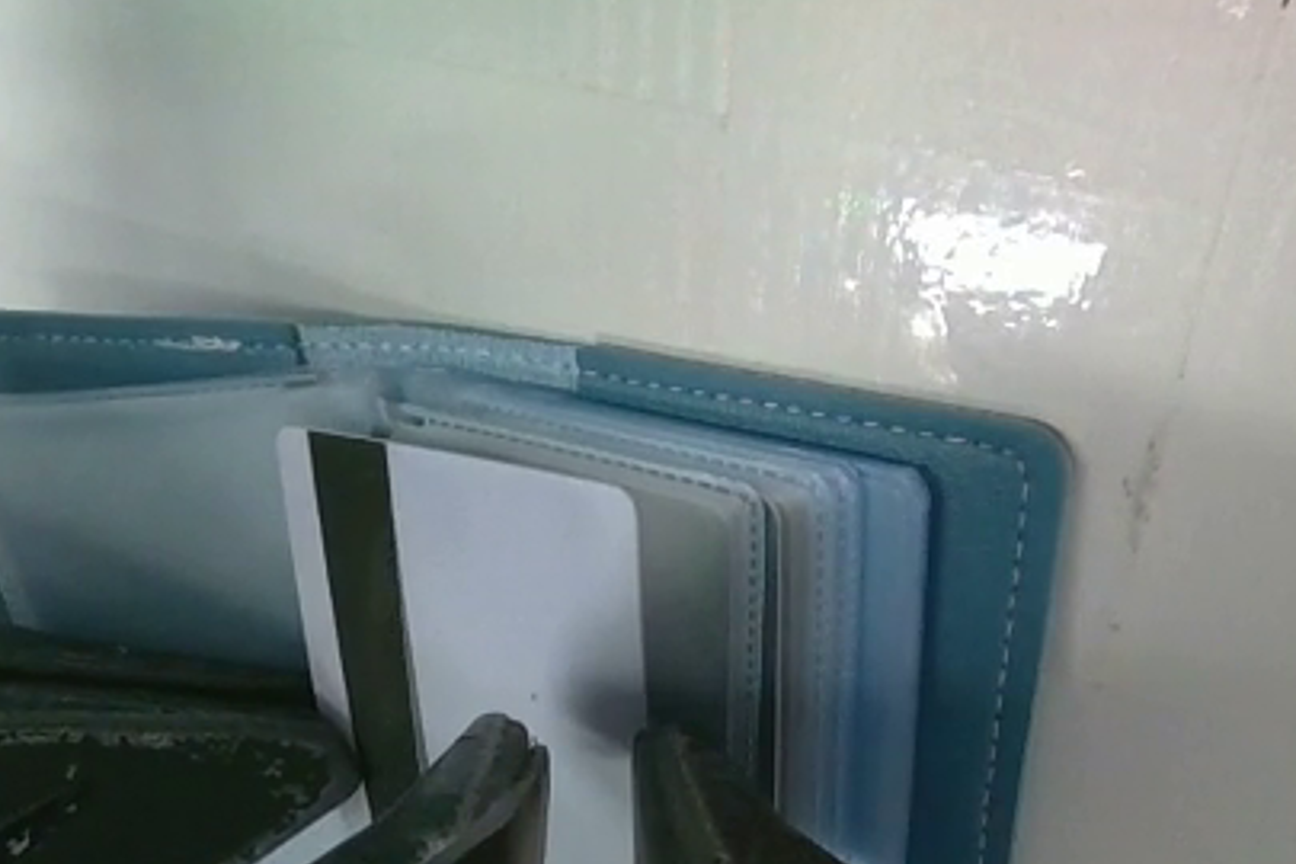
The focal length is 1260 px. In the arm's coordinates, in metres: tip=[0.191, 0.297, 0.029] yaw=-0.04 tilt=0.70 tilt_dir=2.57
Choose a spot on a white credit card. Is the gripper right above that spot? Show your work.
White credit card: at (510, 606)
Going straight down, the gripper lands at: (628, 709)
Error right in the image ≈ -0.017 m
Error up in the image ≈ 0.008 m
Image right, in the arm's axes = (cos(yaw), sin(yaw)) = (cos(-0.04), sin(-0.04)) = (0.999, -0.040)
Image up, in the arm's axes = (-sin(yaw), cos(yaw)) = (0.040, 0.999)
Move = error right · image right + error up · image up = -0.017 · (0.999, -0.040) + 0.008 · (0.040, 0.999) = (-0.017, 0.009) m
New position = tip + move = (0.191, 0.297) + (-0.017, 0.009) = (0.174, 0.306) m
Distance to move = √((-0.017)² + 0.009²) = 0.019 m
Lined up (within 0.02 m)? 0.019 < 0.02, so yes
